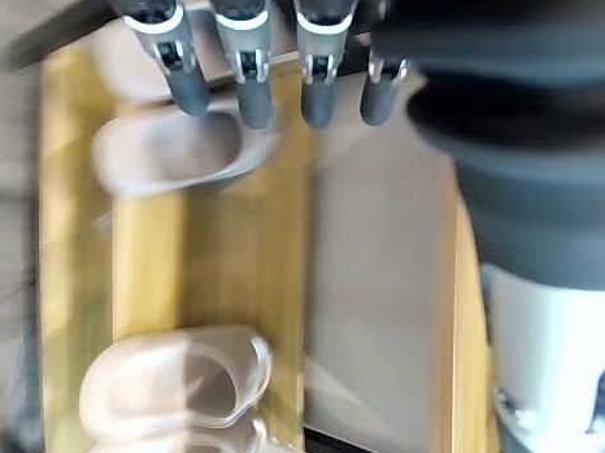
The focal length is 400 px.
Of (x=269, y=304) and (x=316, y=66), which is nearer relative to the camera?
(x=316, y=66)

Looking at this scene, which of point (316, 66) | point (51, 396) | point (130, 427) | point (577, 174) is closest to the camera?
point (577, 174)

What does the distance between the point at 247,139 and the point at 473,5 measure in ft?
1.416

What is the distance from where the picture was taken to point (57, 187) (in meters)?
0.541

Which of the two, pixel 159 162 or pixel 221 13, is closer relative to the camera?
pixel 221 13

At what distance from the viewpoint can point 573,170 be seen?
2.67 inches

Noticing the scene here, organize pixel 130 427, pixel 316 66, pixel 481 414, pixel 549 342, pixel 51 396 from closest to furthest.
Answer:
pixel 549 342, pixel 316 66, pixel 481 414, pixel 130 427, pixel 51 396

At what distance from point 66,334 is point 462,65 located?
2.051 ft

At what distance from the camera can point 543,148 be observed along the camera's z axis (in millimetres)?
67

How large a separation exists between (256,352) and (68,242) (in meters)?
0.293

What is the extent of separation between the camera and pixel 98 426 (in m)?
0.375

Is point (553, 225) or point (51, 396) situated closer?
point (553, 225)

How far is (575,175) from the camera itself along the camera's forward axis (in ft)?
0.225

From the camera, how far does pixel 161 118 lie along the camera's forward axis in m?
0.444

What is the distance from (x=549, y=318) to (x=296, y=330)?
47.0cm

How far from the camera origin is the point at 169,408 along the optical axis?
42.9 centimetres

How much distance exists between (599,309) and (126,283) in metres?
0.429

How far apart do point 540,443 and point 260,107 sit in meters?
0.152

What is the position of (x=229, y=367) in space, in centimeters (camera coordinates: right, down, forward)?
(-8.6, 16.5, 46.4)

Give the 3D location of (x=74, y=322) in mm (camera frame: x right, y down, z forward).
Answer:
(-320, 135, 562)

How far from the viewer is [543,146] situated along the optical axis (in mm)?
67

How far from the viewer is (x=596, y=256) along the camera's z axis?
8.4 centimetres

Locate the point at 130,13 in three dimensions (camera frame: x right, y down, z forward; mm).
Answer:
(-40, -49, 97)
